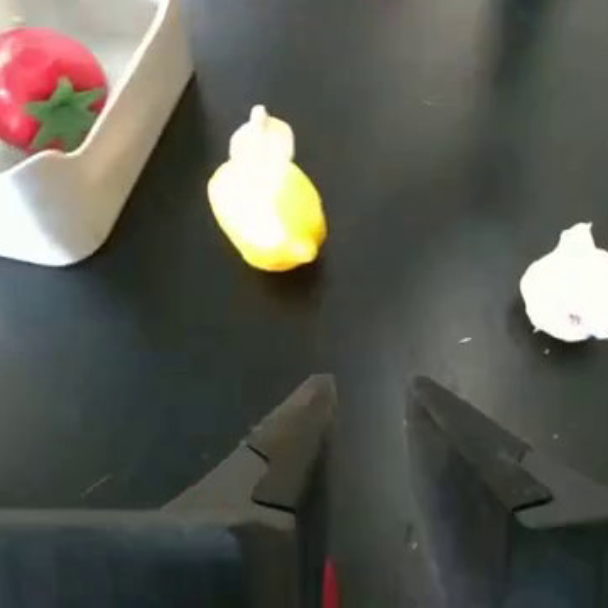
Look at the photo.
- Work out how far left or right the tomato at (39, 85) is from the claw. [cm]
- Relative to the jaws, the side-to-side position of the tomato at (39, 85) is 16 cm to the left.
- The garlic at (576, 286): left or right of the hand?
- The garlic at (576, 286) lies to the gripper's right.
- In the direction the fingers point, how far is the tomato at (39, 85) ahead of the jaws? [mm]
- Along the tool axis, the tomato at (39, 85) sits beyond the tool tip by 208 mm.
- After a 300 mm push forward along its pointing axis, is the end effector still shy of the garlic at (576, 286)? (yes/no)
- No.
